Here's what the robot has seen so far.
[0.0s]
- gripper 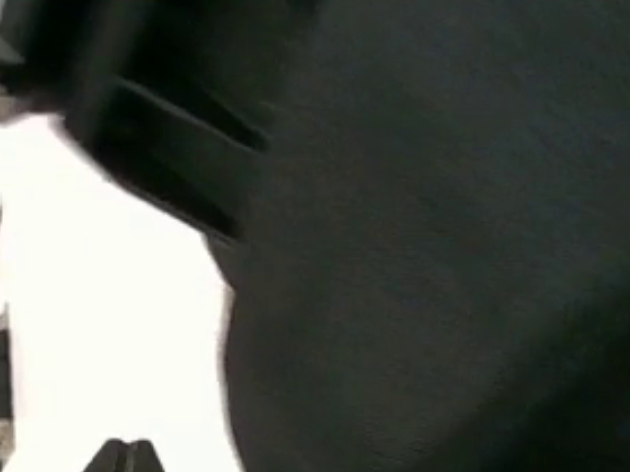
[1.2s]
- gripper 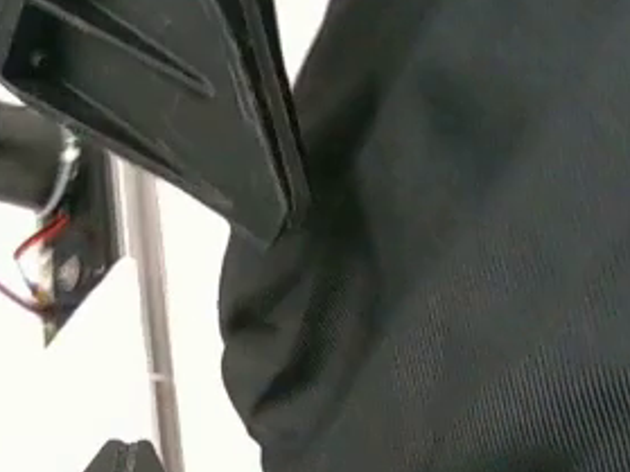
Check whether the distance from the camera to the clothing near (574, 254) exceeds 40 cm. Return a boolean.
false
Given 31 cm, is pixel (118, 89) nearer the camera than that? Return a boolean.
true
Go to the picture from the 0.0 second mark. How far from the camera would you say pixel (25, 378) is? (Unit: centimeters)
70 cm
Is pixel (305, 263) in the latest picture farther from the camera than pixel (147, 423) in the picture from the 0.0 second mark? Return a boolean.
false
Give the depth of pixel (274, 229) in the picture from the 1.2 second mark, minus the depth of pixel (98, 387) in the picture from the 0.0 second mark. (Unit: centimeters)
-26 cm
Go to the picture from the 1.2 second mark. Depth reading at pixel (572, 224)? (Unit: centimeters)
19 cm
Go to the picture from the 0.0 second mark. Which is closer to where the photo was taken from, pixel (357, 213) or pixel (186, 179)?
pixel (357, 213)
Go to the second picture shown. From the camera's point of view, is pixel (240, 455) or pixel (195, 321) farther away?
pixel (195, 321)
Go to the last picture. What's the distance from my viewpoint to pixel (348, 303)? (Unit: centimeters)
25 cm
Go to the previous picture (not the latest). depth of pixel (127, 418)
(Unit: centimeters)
42 cm
